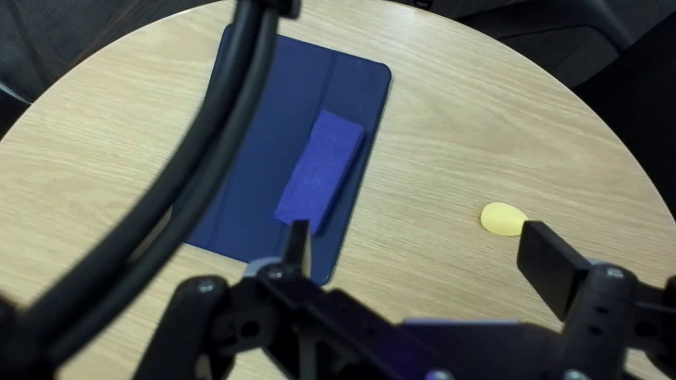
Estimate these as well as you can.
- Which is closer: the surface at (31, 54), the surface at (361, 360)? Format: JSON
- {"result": "surface at (361, 360)"}
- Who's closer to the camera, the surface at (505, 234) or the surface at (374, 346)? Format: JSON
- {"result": "surface at (374, 346)"}
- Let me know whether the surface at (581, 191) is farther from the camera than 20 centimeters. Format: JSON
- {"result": true}
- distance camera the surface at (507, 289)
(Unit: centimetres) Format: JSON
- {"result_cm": 42.6}
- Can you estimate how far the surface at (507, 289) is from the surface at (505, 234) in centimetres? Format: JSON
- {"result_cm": 6.1}
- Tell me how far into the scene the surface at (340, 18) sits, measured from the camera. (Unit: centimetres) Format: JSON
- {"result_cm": 43.3}
